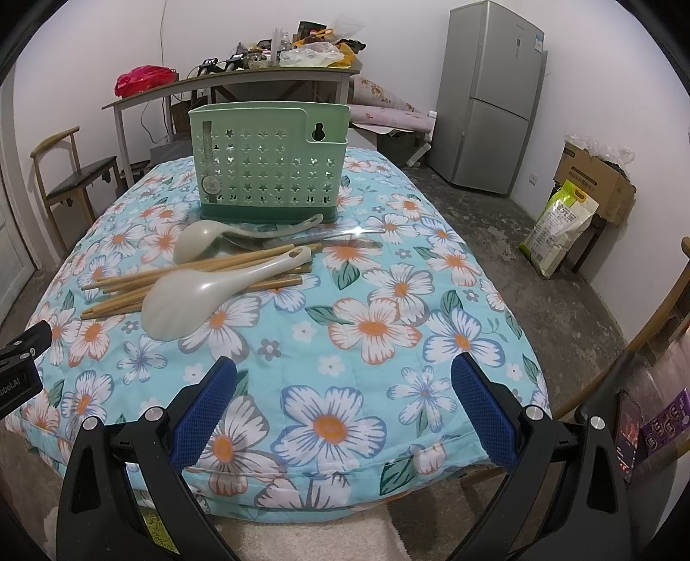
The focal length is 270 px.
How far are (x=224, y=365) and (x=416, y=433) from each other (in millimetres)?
121

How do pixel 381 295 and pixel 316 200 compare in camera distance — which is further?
pixel 316 200

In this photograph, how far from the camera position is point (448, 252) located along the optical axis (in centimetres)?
29.1

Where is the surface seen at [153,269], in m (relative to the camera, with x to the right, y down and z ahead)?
(-0.180, -0.015, 0.210)

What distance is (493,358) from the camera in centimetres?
18.6

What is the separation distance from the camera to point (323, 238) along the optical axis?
280 mm

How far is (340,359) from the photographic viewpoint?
182 millimetres

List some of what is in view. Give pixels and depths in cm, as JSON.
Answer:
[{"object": "grey fridge", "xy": [492, 95], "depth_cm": 128.8}, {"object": "cluttered desk", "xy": [242, 78], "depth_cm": 74.6}]

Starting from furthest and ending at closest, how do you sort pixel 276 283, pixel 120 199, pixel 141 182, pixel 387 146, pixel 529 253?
pixel 387 146, pixel 529 253, pixel 141 182, pixel 120 199, pixel 276 283

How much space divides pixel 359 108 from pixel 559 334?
73.07 inches

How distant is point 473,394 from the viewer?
0.277 ft

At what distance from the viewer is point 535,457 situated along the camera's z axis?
0.143 ft

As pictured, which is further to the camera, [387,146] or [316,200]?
[387,146]

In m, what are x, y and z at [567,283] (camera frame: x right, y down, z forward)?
(1.318, -0.012, 1.125)

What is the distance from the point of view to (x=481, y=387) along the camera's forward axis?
0.08m

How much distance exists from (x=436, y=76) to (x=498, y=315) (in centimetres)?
241.2

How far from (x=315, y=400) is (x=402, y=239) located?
208mm

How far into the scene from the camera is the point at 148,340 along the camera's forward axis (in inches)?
6.60
